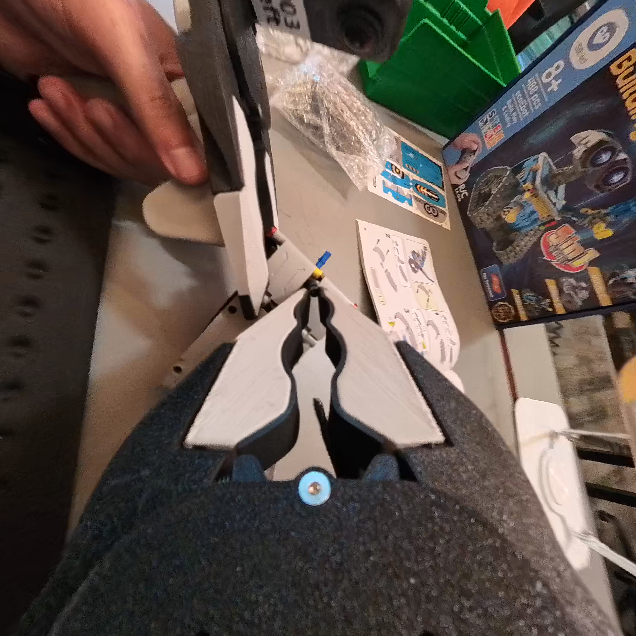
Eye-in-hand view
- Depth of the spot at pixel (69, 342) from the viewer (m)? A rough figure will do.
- Maybe 0.15 m.
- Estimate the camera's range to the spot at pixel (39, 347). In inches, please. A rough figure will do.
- Approximately 6 in.
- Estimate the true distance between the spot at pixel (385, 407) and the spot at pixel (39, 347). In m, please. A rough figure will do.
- I'd say 0.18 m.
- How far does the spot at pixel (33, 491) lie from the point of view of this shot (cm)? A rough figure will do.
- Somewhere near 13 cm.
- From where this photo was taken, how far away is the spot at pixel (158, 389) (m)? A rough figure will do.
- The camera is 0.18 m from the spot at pixel (158, 389).
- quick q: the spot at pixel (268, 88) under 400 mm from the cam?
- Yes.
